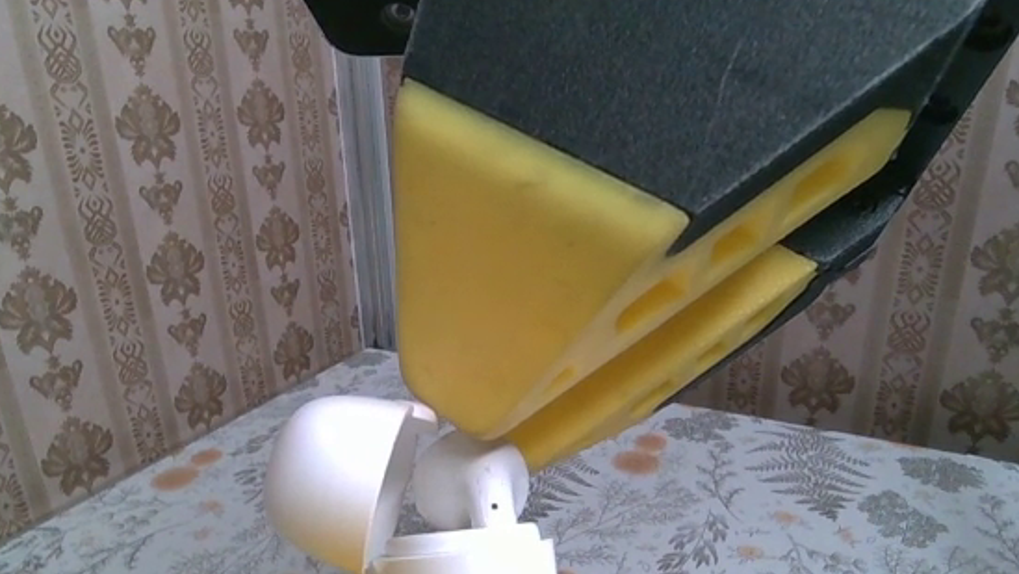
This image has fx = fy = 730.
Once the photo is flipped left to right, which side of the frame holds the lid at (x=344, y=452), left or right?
right
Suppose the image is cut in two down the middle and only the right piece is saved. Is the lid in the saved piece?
no
